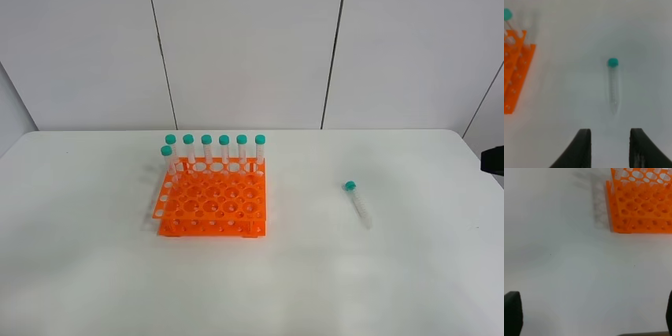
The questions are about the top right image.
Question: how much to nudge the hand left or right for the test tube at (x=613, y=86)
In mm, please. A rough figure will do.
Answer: About 21 mm right, I think.

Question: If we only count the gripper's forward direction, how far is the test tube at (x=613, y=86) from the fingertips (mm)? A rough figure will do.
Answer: 225 mm ahead.

